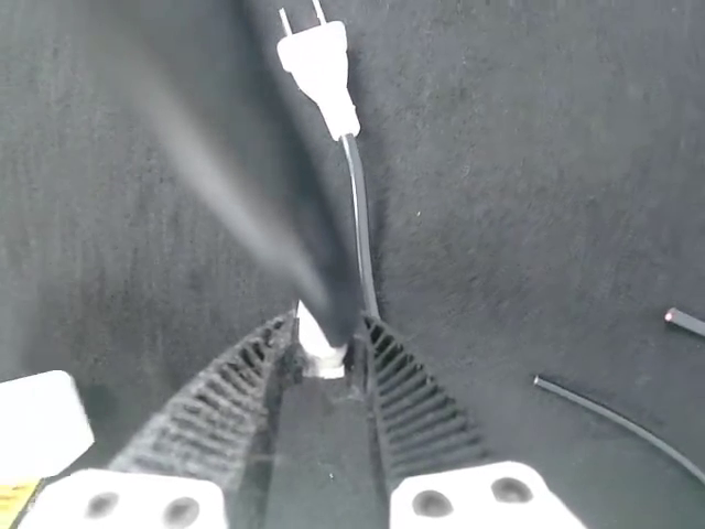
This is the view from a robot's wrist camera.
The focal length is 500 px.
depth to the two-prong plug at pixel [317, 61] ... 178 mm.
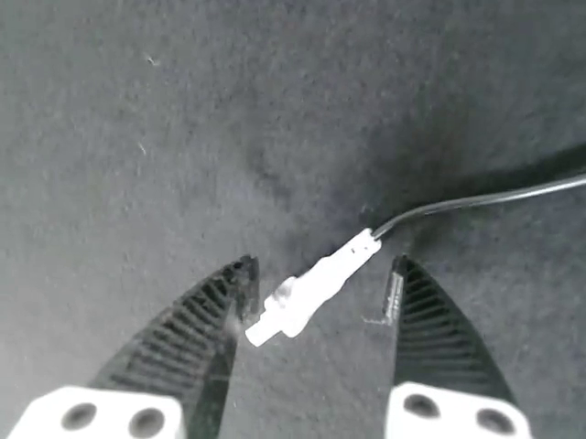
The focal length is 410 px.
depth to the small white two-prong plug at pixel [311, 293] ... 132 mm.
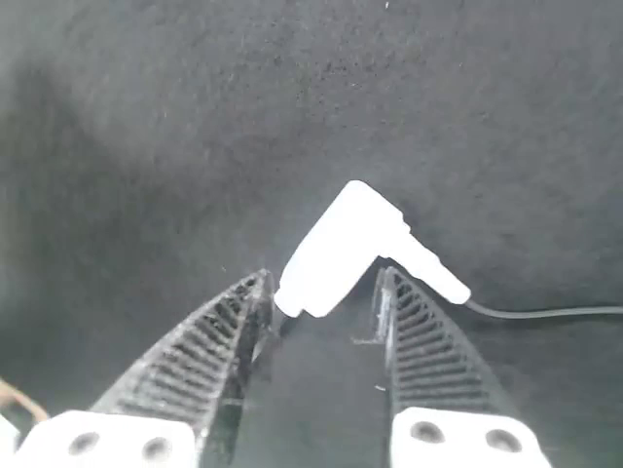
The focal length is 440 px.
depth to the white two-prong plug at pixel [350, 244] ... 156 mm.
